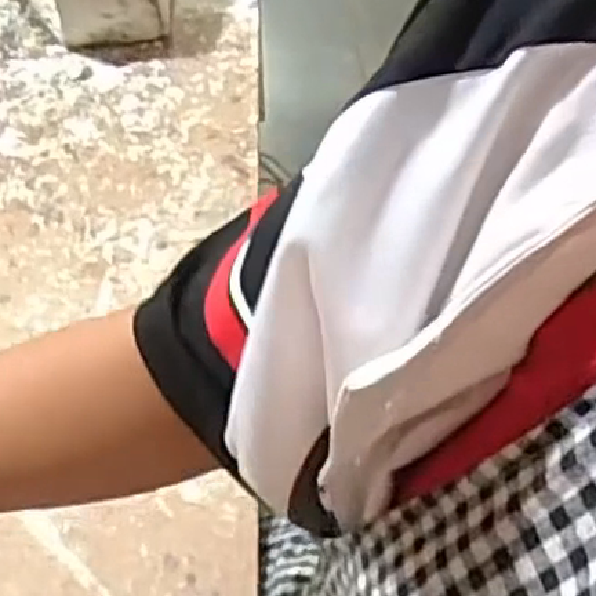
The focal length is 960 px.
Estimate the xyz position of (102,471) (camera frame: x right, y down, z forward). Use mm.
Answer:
(-88, 77, 431)

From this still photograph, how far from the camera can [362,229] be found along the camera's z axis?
0.943ft

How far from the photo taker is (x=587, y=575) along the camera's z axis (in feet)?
0.77

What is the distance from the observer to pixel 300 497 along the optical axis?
1.188 feet

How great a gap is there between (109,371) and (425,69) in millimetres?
223

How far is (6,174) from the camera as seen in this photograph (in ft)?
2.57

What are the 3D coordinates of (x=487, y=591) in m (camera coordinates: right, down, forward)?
(0.046, 0.073, 0.261)

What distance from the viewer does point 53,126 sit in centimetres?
83.0

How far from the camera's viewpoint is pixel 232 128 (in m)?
0.82

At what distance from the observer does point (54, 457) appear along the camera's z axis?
1.392ft

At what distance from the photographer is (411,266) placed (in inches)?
11.20

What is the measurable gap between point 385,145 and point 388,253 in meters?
0.03

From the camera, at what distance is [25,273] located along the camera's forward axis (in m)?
0.72

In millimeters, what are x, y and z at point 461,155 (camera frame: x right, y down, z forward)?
(43, -39, 263)
